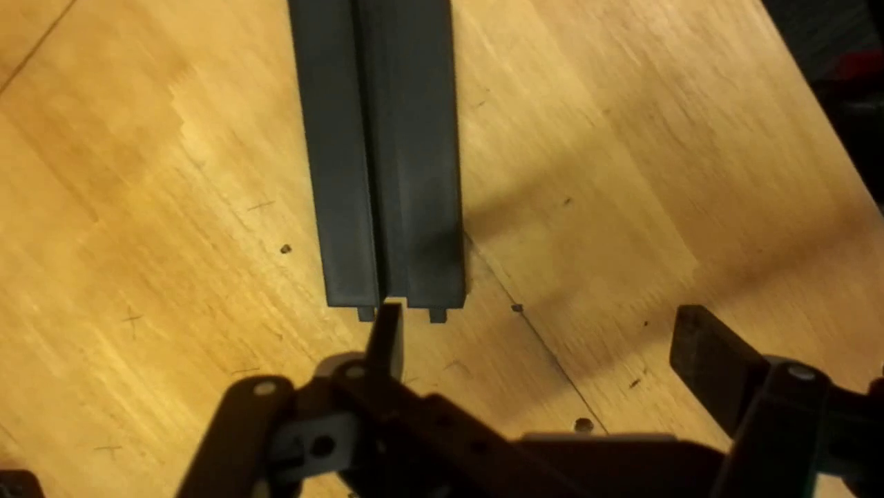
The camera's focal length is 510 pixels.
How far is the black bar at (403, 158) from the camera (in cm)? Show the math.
Physical size ~ 6.3 cm
Opposite edges: (308, 164), (459, 155)
Size in pixels = sqrt((459 - 308)**2 + (164 - 155)**2) = 151 px
Distance from the camera = focal length * physical size / size in pixels = 510 * 6.3 / 151 = 21.3 cm
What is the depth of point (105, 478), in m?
0.308
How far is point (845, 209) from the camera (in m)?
0.201
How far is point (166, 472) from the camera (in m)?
0.299
